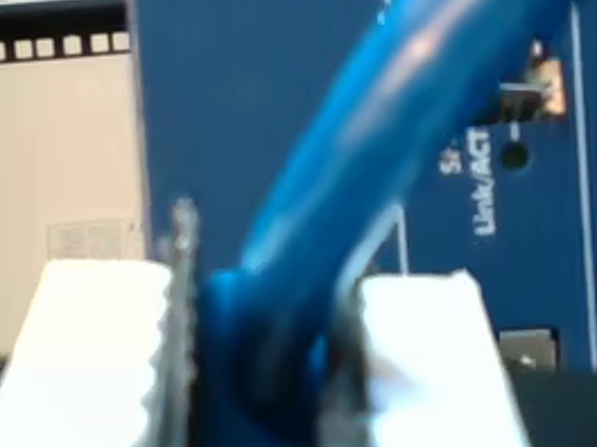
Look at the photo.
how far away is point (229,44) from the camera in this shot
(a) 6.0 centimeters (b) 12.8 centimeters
b
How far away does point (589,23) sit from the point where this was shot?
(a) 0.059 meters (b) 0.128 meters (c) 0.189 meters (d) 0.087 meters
b
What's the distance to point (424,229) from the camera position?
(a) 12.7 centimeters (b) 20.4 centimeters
a
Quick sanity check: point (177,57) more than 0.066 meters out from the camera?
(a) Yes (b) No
a
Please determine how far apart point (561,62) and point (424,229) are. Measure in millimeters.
20 millimeters
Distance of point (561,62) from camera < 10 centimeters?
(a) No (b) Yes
a
